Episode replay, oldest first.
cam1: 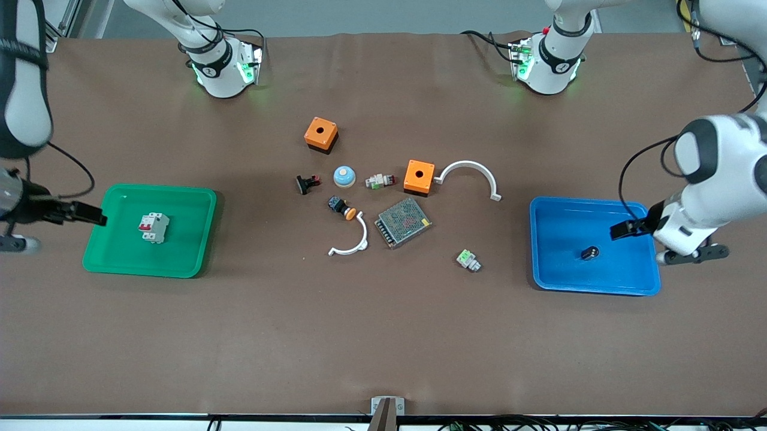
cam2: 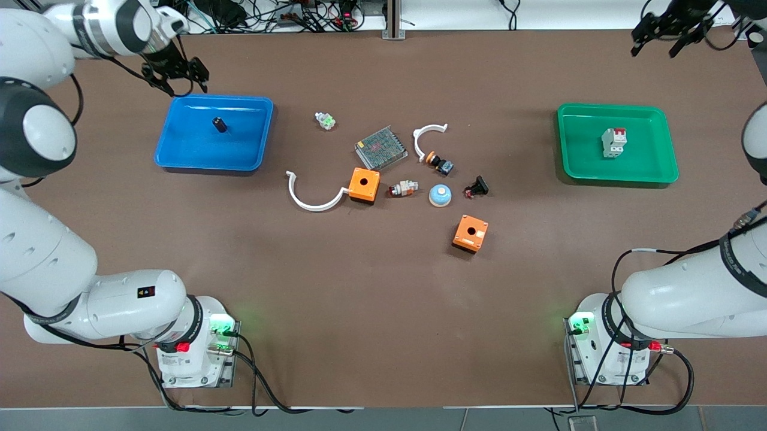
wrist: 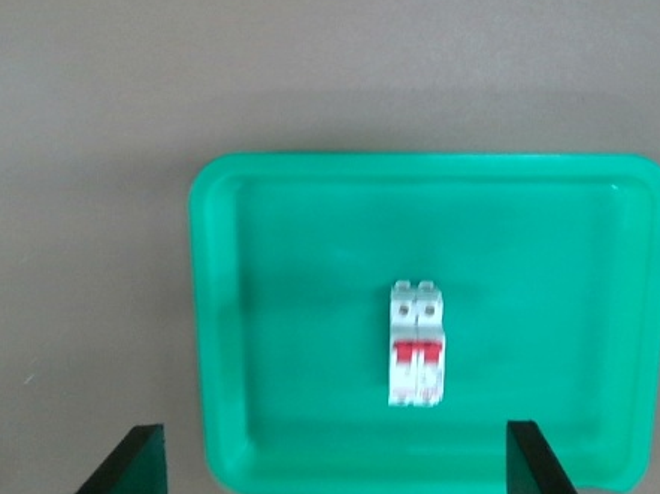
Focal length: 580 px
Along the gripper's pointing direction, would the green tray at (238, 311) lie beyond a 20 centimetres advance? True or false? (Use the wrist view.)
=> true
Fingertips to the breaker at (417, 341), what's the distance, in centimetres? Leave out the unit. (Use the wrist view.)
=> 21.3
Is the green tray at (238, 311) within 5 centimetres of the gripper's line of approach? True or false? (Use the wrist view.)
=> false
